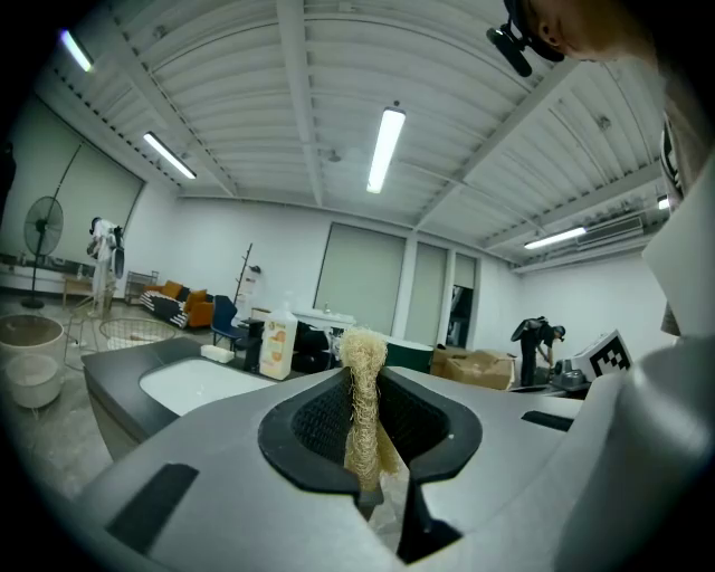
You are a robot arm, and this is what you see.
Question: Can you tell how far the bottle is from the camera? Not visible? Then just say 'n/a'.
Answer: 1.7ft

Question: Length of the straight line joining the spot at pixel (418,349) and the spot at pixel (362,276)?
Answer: 5.5ft

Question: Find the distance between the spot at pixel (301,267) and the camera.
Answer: 10.0ft

